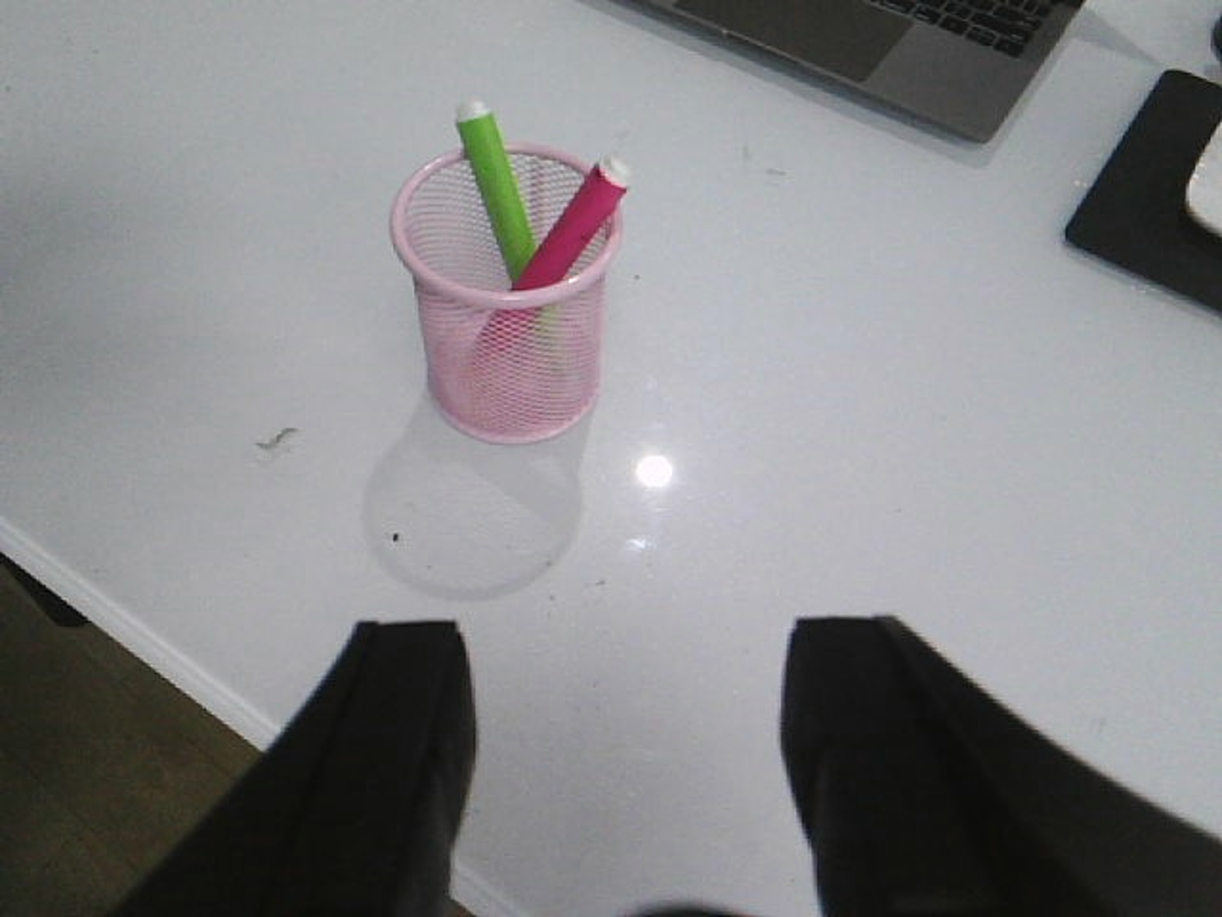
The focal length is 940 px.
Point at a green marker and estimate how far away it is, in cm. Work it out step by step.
Pixel: (478, 125)
Edges: (469, 102), (523, 265)
Size in pixels = √((523 − 469)² + (265 − 102)²) = 172 px
Physical size ≈ 6.6 cm
Distance from the camera = focal length × physical size ÷ size in pixels = 940 × 6.6 ÷ 172 = 36.1 cm
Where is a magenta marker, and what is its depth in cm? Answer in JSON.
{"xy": [604, 186], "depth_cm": 35.3}
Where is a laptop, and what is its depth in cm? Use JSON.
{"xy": [948, 62], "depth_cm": 58.9}
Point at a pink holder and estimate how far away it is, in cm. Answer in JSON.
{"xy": [510, 354], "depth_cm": 37.1}
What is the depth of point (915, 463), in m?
0.427
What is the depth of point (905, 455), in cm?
43.0
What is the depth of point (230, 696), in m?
0.353
